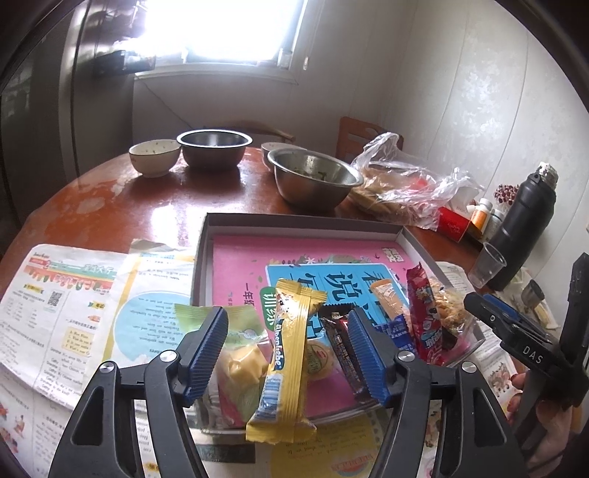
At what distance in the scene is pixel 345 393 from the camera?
15.1 cm

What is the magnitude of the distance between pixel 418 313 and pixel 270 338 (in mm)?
141

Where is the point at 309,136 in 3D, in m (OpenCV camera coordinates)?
(0.116, -0.690, 1.237)

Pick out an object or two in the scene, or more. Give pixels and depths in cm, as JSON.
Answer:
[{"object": "box", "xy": [294, 220], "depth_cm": 29.0}]

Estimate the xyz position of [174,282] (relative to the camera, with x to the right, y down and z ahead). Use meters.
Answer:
(-0.120, 0.032, 0.214)

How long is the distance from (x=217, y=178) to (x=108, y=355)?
1.220 ft

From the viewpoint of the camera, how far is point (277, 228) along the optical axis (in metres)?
0.287

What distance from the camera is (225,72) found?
0.889 m

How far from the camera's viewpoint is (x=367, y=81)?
1.044 metres

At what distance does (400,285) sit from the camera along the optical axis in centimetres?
27.3

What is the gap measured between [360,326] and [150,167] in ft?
1.429

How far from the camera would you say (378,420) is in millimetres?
145

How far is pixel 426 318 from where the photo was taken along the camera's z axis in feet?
0.603

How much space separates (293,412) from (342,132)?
1.222 metres

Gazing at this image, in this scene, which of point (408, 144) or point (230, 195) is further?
point (408, 144)

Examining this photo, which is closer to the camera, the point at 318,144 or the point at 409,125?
the point at 409,125

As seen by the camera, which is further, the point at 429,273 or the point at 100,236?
the point at 429,273

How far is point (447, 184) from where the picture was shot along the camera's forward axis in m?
0.313
